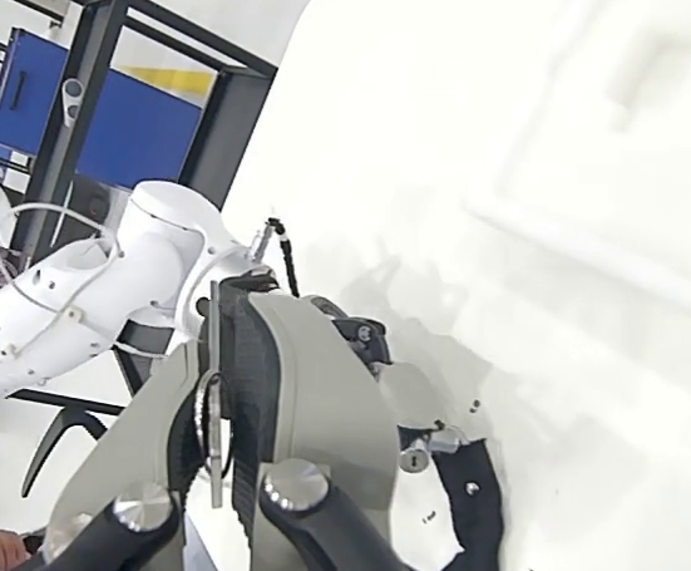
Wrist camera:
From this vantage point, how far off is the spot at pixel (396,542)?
About 431 mm.
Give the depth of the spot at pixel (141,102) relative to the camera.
About 2139 mm.
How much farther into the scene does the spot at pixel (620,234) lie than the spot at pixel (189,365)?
About 223 mm.
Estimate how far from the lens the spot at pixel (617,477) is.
About 337 mm.
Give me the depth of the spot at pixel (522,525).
About 368 mm.
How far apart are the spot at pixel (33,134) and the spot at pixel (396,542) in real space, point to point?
About 1907 mm.
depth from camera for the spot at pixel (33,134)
About 1861 mm.
